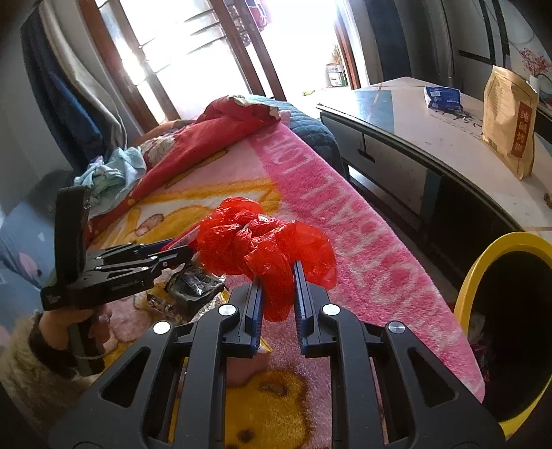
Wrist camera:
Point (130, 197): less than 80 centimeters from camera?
yes
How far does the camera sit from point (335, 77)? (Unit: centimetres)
Seen from the camera, point (335, 77) lies at a depth of 228.3 centimeters.
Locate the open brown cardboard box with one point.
I can't tell, because I don't see any open brown cardboard box.
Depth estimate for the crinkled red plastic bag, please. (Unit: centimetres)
The crinkled red plastic bag sits 10.8 centimeters from the camera.
